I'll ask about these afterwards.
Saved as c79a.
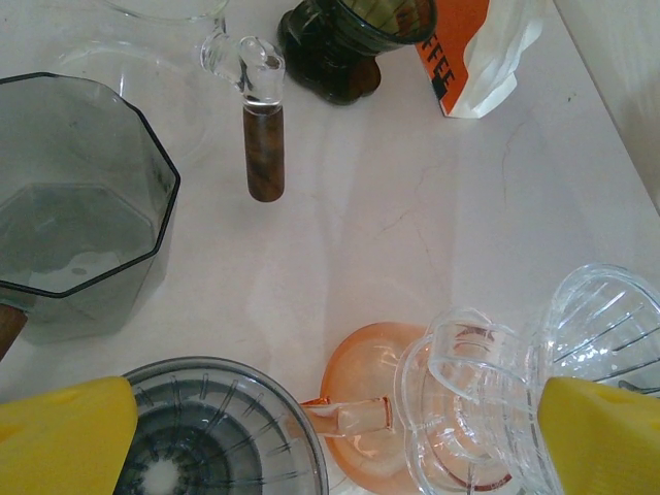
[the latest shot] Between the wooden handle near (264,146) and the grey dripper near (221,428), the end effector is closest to the grey dripper.
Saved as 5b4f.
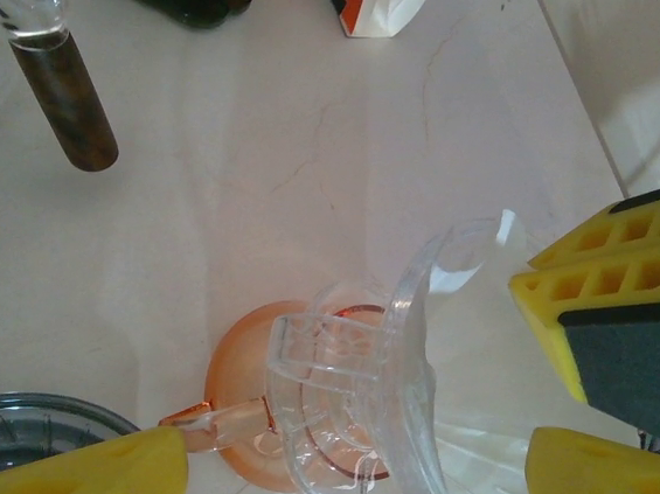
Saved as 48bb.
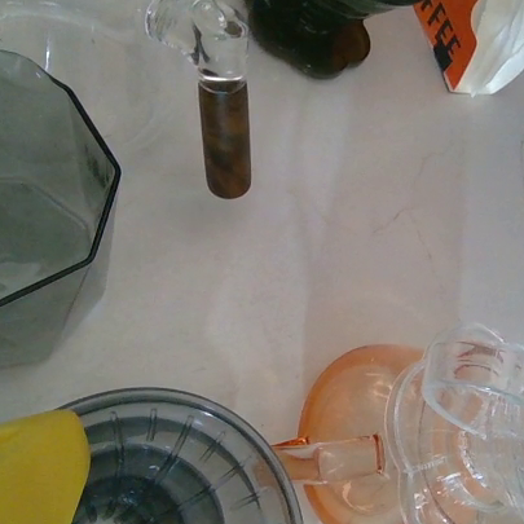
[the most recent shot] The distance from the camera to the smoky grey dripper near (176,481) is 19 cm.
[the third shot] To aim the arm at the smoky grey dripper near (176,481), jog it 6 cm left and 9 cm down.
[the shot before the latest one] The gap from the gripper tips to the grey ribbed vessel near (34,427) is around 11 cm.
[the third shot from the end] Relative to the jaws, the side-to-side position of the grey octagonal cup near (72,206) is 15 cm left.
